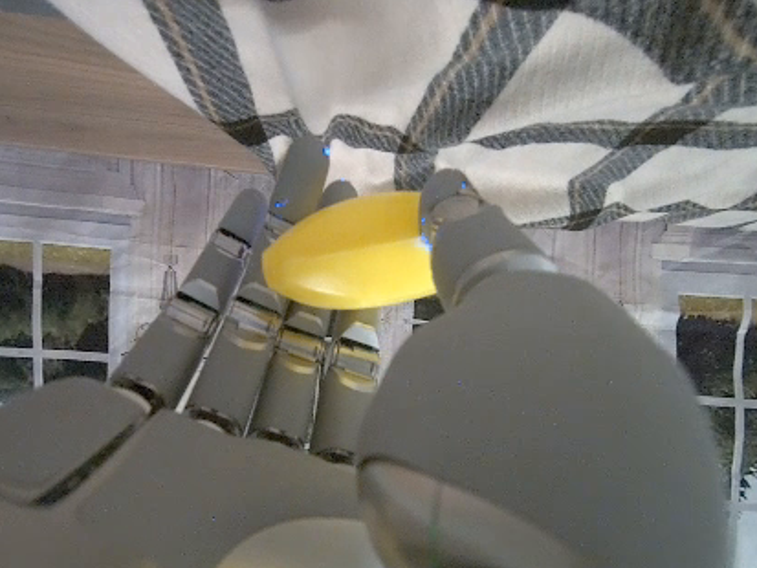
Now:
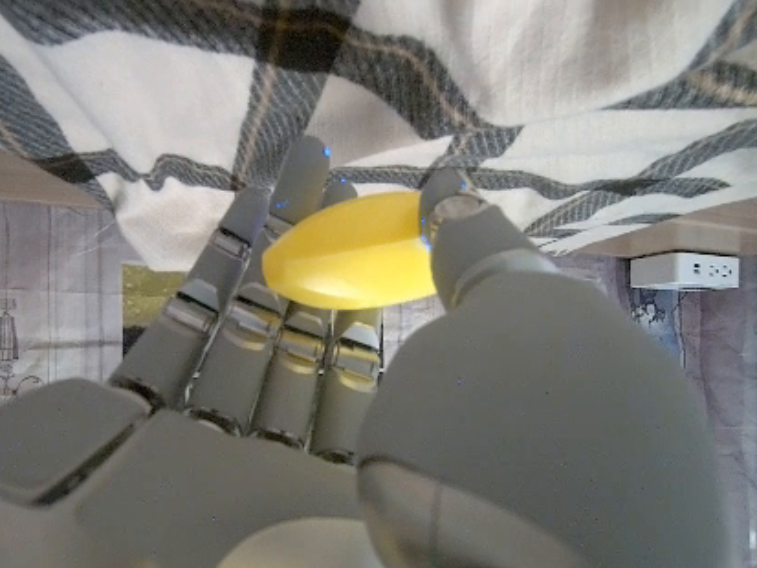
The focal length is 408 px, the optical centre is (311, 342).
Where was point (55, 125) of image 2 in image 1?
[248, 87]
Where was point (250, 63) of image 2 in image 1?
[472, 5]
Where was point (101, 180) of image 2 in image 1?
[272, 143]
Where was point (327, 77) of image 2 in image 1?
[559, 15]
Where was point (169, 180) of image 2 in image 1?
[334, 142]
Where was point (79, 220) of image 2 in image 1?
[234, 183]
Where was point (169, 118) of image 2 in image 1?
[360, 74]
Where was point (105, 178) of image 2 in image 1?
[275, 141]
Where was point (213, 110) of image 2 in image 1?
[410, 63]
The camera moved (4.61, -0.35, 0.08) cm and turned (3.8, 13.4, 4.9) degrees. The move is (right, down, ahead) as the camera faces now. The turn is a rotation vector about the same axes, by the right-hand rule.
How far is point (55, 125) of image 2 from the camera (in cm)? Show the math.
Match in image 1: (248, 87)
Lens distortion: small, but non-square pixels can throw off triangulation
Depth: about 25.7 cm
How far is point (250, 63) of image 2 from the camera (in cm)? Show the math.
Match in image 1: (472, 5)
Lens distortion: small, but non-square pixels can throw off triangulation
Depth: about 20.2 cm
